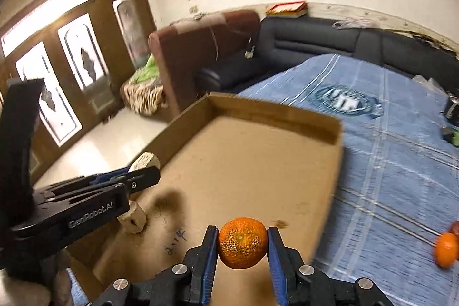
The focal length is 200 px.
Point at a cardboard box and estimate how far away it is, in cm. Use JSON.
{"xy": [233, 156], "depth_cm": 23.9}
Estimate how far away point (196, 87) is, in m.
1.382
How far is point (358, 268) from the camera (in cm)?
13.7
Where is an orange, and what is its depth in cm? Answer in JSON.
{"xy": [242, 239], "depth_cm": 10.1}
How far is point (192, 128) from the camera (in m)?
0.270
